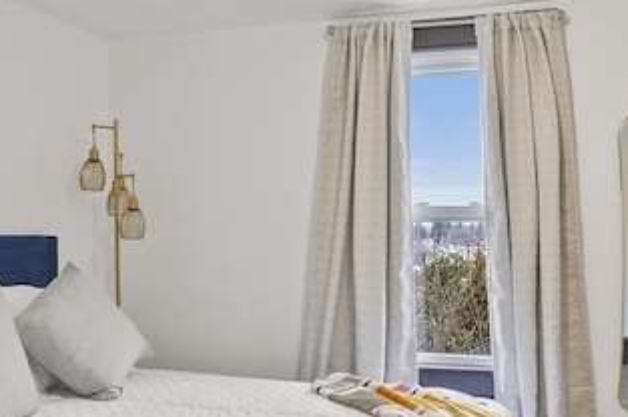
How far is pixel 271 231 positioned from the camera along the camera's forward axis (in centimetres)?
371

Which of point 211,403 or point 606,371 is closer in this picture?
point 211,403

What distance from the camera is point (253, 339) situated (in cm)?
370

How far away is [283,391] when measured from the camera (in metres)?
2.73

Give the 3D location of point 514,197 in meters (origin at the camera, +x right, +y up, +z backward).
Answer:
(0.97, 0.05, -3.23)

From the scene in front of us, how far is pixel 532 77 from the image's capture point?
10.7ft

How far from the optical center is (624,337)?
3159 mm

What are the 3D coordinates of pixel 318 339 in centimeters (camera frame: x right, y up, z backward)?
(2, -68, -345)

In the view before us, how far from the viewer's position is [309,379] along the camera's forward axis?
11.3 ft

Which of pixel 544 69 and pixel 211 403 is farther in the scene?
pixel 544 69

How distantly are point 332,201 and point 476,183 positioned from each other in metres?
0.77

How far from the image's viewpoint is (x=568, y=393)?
3.11 metres

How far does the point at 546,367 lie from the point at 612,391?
37 cm

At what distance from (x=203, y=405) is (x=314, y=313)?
1.04 m

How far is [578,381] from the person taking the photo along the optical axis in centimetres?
311

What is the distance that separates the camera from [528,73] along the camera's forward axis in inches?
129

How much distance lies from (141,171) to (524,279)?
7.33 ft

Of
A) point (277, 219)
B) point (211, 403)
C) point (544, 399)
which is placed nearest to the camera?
point (211, 403)

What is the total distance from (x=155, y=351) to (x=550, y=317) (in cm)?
220

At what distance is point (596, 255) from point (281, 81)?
6.13ft

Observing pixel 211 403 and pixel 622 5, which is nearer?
pixel 211 403

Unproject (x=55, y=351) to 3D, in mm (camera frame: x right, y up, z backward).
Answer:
(-1007, -563, -2631)

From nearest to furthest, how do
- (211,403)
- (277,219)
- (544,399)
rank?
(211,403)
(544,399)
(277,219)
